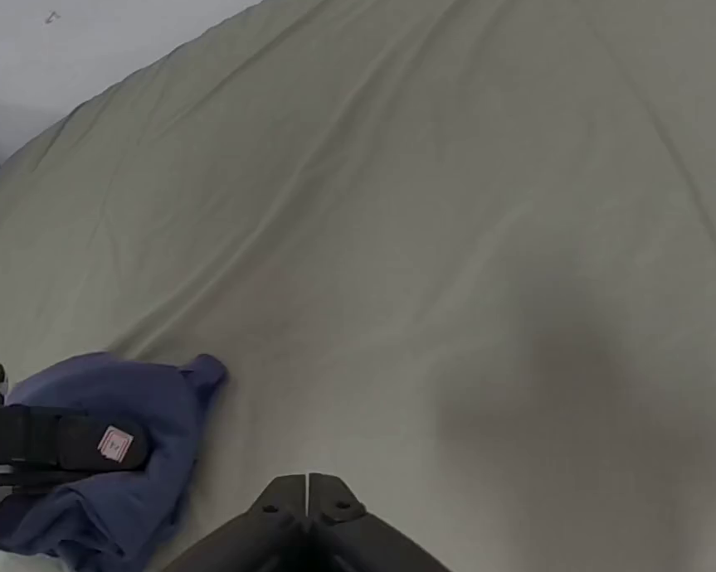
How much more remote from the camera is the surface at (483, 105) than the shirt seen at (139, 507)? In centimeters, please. Behind the shirt seen at (139, 507), at a greater camera distance, sits the surface at (483, 105), by 14.6 cm.
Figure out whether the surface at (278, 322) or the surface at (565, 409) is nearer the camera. When the surface at (565, 409) and the surface at (278, 322) are compared by distance to the camera, the closer is the surface at (565, 409).
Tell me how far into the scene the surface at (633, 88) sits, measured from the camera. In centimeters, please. The camera is separated from the surface at (633, 88) by 32.4 cm.
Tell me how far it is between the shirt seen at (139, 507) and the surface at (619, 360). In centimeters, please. The estimated distance from the surface at (619, 360) to the shirt seen at (139, 507) is 27.6 cm.
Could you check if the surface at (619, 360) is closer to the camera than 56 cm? yes
